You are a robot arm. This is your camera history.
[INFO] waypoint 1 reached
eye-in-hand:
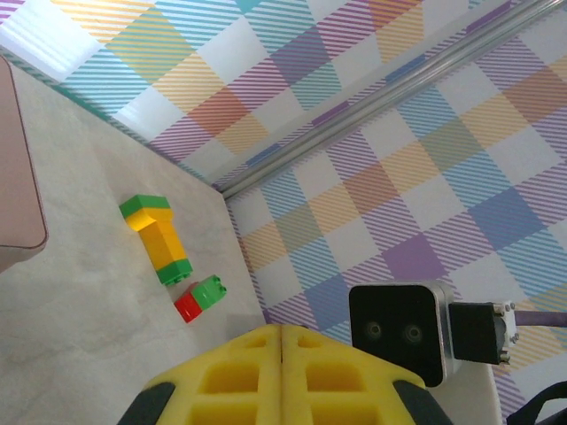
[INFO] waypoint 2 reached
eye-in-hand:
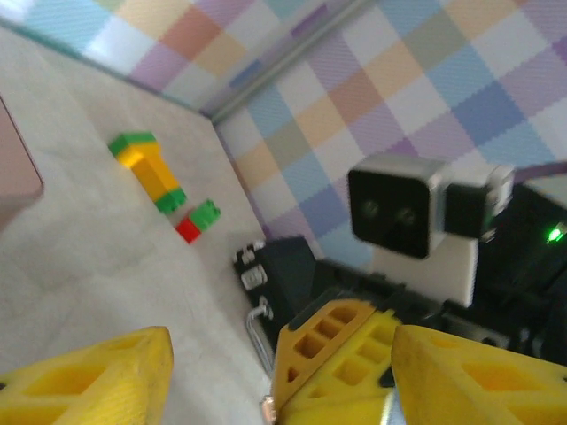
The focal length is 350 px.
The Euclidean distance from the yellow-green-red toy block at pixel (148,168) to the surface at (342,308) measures 40.1 cm.
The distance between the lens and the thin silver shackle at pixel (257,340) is 51.4 cm.
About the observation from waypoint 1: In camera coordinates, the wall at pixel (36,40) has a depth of 42.0 cm.
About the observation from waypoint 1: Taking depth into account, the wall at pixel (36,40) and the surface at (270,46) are 32.3 cm apart.
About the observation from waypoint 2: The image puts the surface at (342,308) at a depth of 15.4 cm.
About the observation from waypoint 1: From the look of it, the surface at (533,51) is 67.5 cm from the camera.
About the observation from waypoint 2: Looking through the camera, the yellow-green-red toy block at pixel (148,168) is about 48.1 cm away.
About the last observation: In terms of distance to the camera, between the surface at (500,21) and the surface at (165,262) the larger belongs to the surface at (500,21).
